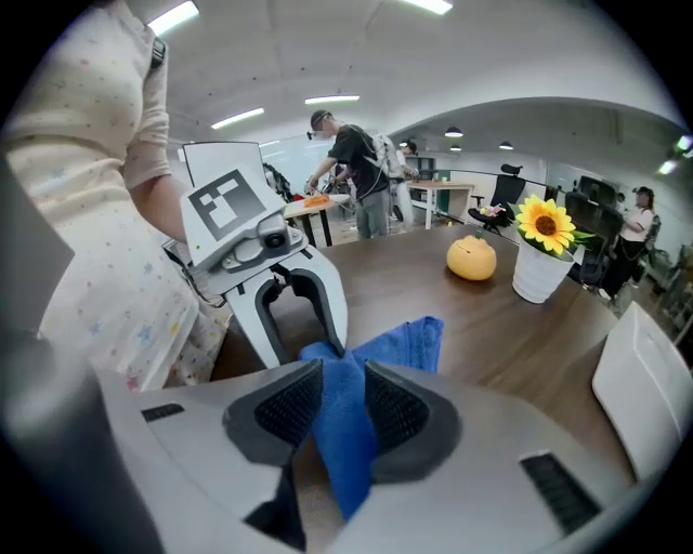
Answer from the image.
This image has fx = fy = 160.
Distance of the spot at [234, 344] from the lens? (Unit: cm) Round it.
22cm
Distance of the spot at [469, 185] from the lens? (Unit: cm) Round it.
203cm
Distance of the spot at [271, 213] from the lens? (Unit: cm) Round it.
13cm
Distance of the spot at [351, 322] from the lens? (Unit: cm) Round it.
24cm
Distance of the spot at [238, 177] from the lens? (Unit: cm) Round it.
12cm
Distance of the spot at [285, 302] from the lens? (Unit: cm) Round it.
30cm
